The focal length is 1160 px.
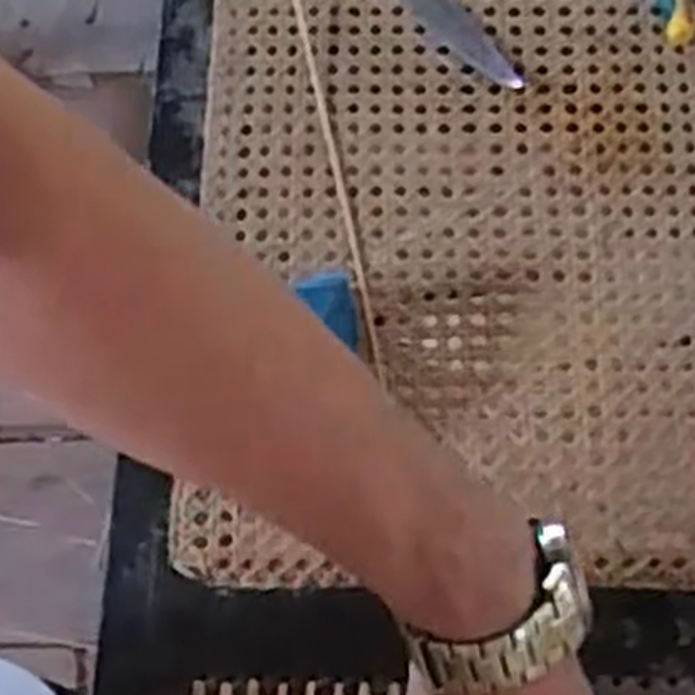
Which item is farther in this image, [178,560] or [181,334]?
[178,560]

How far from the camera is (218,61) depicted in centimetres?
64.9

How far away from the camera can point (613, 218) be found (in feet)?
1.980

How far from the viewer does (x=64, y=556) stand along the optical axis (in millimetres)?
1344

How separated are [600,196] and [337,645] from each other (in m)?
0.268

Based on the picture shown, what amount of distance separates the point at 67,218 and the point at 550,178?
0.362 metres

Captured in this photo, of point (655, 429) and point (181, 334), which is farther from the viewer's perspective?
point (655, 429)

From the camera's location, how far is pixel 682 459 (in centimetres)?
55.6

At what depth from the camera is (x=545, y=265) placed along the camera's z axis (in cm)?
59.6

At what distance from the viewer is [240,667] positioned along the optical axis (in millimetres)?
533

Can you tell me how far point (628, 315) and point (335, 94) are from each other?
0.201m

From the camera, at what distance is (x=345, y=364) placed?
359 millimetres

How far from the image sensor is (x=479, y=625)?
0.375 meters

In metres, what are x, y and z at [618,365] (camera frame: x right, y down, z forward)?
(0.135, 0.009, 0.573)

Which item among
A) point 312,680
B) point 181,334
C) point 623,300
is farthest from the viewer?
point 623,300

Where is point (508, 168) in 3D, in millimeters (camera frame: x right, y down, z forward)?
(86, -95, 620)

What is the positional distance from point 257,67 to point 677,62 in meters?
0.230

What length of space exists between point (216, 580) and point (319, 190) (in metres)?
0.211

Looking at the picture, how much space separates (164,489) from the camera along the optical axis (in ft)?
1.823

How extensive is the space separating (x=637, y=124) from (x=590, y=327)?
0.402 feet

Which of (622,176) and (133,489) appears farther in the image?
(622,176)

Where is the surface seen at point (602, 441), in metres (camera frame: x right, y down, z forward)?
(0.125, 0.046, 0.562)

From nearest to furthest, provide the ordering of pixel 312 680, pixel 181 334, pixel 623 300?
pixel 181 334
pixel 312 680
pixel 623 300
